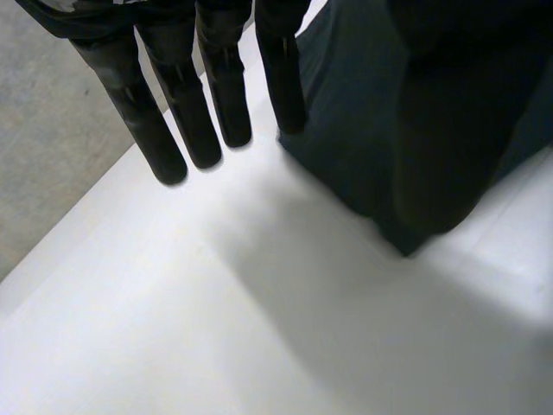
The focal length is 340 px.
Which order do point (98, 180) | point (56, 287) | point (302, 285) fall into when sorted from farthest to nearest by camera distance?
point (98, 180) → point (56, 287) → point (302, 285)

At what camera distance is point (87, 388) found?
229 millimetres

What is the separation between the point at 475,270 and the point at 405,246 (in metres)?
0.032

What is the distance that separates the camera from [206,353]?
0.189m

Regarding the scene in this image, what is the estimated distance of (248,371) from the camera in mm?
166

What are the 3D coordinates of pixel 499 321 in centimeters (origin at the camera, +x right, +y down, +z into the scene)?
(8.2, 4.1, 12.4)

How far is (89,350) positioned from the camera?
0.255 metres

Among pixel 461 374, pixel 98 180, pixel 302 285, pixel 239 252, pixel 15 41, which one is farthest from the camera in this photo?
pixel 98 180

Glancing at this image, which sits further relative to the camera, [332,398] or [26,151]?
[26,151]

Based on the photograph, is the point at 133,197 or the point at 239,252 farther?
the point at 133,197

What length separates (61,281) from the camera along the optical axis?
1.215 ft

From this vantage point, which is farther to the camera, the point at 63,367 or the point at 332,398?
the point at 63,367

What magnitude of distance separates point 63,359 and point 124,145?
37.9cm

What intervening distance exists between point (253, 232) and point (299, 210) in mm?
36

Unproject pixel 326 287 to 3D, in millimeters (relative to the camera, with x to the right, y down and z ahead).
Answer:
(25, 39, 171)

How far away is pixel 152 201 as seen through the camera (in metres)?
0.360

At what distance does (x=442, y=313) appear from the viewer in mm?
137

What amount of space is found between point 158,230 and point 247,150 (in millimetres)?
109

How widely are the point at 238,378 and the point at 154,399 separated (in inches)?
2.39

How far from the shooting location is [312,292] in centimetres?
17.3

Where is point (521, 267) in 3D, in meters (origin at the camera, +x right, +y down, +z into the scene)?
(0.096, 0.022, 0.132)

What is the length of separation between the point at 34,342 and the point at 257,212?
254mm

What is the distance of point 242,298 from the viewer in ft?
0.648
